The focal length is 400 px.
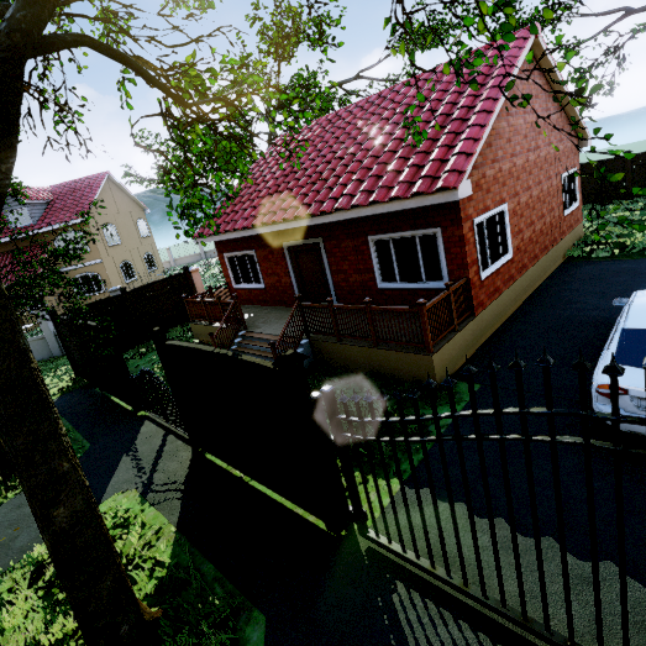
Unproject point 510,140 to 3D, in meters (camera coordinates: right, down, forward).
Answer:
(4.79, -4.70, 10.01)

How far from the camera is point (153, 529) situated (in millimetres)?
6366

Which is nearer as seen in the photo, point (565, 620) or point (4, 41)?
point (4, 41)

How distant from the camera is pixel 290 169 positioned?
13.4 meters

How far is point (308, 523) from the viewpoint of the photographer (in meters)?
5.77

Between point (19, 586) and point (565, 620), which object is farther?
point (19, 586)

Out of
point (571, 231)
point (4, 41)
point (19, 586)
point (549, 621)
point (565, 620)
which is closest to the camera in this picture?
point (4, 41)

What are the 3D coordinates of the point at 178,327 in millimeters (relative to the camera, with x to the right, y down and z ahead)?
(-6115, 164, 16510)

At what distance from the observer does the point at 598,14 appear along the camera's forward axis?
1381 centimetres

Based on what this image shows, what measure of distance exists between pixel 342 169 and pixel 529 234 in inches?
220

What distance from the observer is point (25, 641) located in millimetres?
5136

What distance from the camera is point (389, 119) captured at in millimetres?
11364

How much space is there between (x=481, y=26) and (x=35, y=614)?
868 centimetres

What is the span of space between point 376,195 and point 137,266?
2879 centimetres

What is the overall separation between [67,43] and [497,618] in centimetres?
693

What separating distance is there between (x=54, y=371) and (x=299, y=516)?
1543 centimetres

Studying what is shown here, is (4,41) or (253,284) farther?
(253,284)

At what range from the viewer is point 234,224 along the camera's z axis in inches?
517

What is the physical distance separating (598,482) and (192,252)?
65.6 m

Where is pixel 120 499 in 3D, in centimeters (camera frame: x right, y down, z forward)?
(-369, 318, 726)

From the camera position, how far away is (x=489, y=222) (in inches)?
370

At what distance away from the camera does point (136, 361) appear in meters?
14.5

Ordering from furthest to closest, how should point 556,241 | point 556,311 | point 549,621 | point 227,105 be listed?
point 556,241 → point 556,311 → point 227,105 → point 549,621
